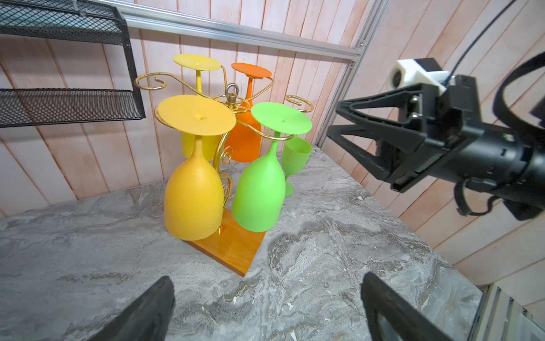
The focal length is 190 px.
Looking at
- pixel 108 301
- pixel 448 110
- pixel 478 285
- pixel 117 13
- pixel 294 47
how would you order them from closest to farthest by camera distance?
pixel 448 110
pixel 117 13
pixel 108 301
pixel 294 47
pixel 478 285

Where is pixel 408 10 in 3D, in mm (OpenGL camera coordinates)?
(433, 469, -585)

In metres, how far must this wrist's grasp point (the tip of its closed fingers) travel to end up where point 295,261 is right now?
0.410

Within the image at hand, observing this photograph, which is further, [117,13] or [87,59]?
[87,59]

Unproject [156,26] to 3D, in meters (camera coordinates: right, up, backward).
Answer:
(-0.203, 0.254, -0.349)

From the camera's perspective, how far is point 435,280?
524mm

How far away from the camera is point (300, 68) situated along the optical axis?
633 millimetres

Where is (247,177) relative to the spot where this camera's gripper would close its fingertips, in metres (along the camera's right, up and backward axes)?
(-0.027, 0.047, -0.161)

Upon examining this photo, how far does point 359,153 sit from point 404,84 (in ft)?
0.319

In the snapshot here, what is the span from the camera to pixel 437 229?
639 mm

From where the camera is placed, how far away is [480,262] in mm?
570

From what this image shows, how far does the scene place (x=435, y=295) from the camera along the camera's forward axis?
0.488m

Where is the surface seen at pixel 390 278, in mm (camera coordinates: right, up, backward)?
(320, -253, -496)

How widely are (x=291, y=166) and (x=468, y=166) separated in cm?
39.4

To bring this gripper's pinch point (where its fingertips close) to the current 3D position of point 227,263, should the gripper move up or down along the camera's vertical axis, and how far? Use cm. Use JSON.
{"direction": "down", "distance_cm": 12.9}

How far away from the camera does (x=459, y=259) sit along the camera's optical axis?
606 mm

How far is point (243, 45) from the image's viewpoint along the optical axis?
19.47 inches

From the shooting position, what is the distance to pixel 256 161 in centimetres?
25.2

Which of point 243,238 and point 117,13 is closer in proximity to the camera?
point 117,13

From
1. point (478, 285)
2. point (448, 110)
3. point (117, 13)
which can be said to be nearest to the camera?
point (448, 110)

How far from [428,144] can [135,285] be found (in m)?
0.490

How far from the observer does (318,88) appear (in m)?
0.734

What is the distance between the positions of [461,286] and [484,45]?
0.599m

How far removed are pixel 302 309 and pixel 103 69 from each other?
60.5cm

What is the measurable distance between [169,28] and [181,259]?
43.5 cm

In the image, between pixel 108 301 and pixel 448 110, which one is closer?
pixel 448 110

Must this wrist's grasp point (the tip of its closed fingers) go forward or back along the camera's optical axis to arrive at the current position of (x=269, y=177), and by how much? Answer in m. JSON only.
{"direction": "forward", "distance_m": 0.146}
